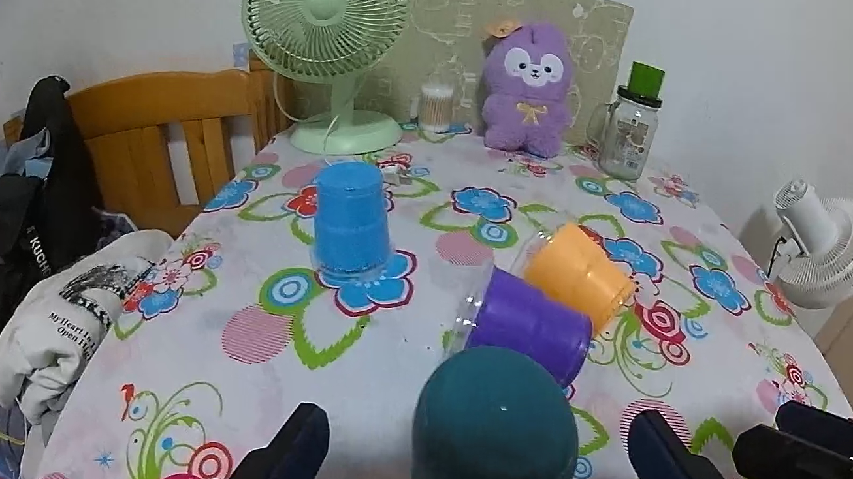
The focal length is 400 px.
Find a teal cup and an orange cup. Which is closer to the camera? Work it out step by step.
Teal cup: at (495, 429), depth ≈ 11.6 cm
Orange cup: at (571, 269), depth ≈ 28.2 cm
Comparison: 11.6 < 28.2
Closer: teal cup
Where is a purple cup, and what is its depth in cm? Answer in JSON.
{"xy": [505, 314], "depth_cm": 22.5}
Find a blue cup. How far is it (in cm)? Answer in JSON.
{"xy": [353, 246], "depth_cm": 30.3}
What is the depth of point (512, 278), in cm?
24.3
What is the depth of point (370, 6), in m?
0.364
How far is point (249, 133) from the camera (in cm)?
62.0
